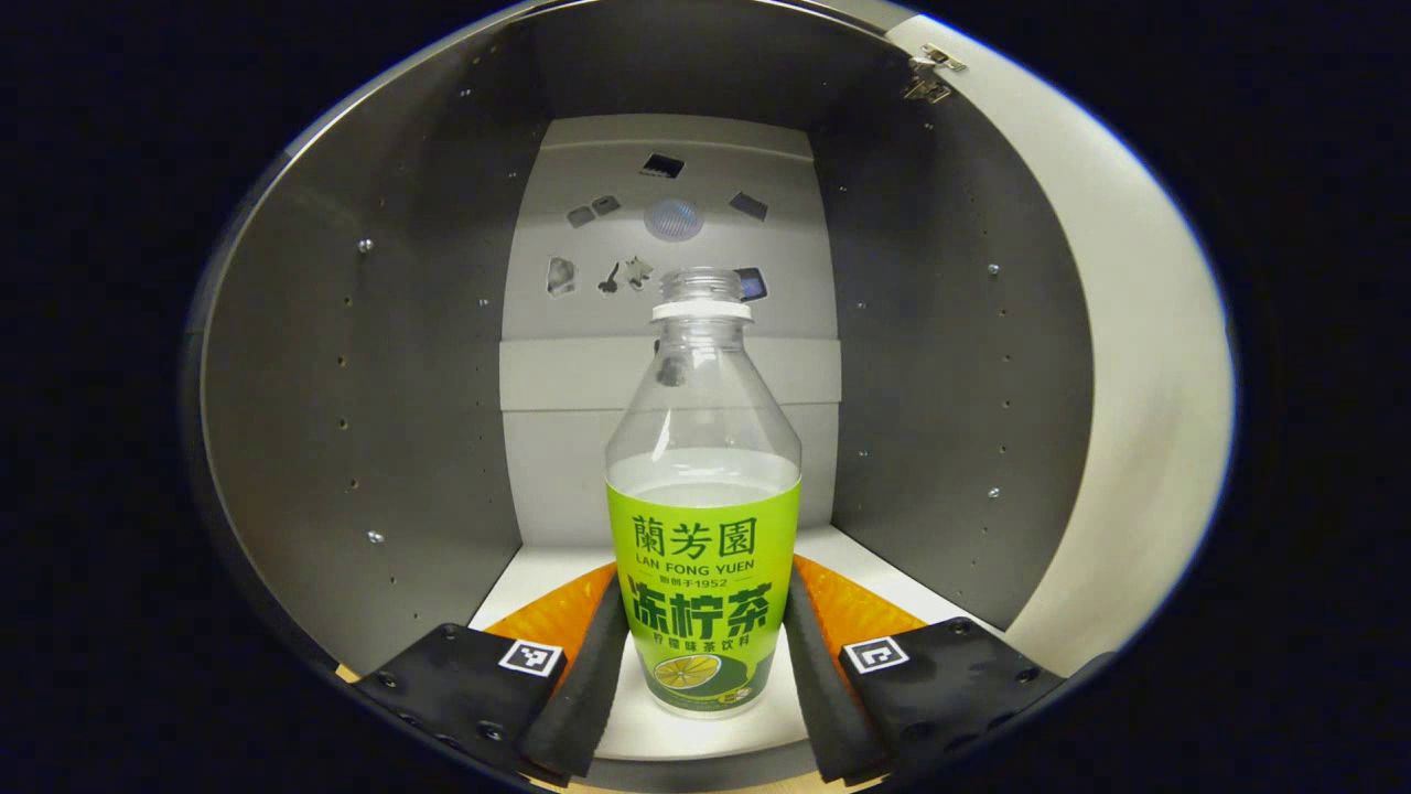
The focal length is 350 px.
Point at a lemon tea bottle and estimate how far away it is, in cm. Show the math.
Location: (702, 448)
Endpoints: (607, 492), (798, 492)
Span in pixels = 798 - 607 = 191 px
Real span ≈ 5.5 cm
Distance from the camera = focal length · real span / span in pixels = 350 · 5.5 / 191 = 10.1 cm
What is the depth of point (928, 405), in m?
0.23
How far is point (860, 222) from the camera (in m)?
0.29
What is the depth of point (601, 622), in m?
0.09
